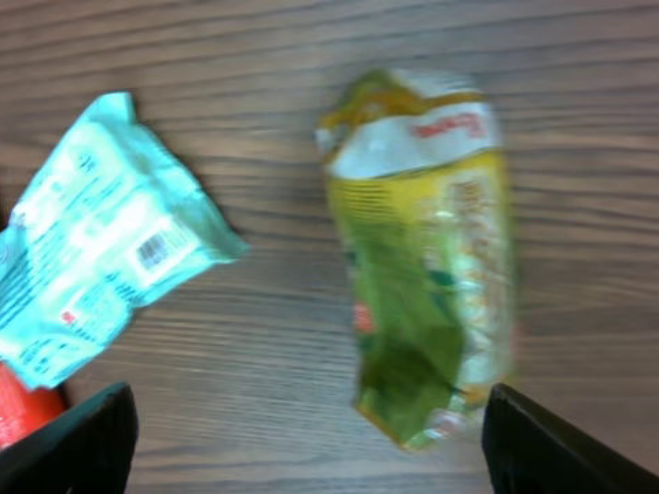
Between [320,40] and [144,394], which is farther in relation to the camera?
[144,394]

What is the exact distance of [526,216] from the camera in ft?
0.622

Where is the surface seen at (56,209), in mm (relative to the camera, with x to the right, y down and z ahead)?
(-114, -16, 179)

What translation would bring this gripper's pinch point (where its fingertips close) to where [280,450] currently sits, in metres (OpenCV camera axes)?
(-0.021, 0.073, 0.138)

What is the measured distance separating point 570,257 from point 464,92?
0.090 m

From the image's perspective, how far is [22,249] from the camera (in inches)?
7.15

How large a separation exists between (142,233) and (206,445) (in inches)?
4.99

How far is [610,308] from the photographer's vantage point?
19.8cm

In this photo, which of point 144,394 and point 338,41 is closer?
point 338,41

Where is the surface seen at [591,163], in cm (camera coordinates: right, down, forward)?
(10.4, -3.3, 18.2)

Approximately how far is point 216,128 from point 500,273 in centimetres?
12.8

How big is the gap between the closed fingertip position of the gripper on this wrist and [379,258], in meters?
0.072

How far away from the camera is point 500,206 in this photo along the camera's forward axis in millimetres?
151

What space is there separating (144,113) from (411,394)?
15.9 cm

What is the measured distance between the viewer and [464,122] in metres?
0.146

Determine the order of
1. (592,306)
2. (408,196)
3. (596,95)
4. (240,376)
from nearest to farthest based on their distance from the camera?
1. (408,196)
2. (596,95)
3. (592,306)
4. (240,376)

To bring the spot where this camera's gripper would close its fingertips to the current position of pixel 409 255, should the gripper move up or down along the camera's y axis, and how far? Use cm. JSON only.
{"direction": "up", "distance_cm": 3.1}

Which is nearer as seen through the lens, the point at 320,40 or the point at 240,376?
the point at 320,40

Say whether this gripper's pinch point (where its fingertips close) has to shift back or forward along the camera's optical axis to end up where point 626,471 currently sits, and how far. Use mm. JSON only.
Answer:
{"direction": "back", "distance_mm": 33}

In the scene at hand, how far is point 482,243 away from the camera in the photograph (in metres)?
0.144

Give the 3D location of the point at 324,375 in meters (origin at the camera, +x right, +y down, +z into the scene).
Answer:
(-0.003, 0.063, 0.219)

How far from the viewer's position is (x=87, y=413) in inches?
2.94

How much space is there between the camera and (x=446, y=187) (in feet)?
0.449

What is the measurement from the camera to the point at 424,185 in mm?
136

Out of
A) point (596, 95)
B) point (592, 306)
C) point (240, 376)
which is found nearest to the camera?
point (596, 95)

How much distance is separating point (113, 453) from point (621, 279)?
0.200 metres

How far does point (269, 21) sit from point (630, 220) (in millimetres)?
168
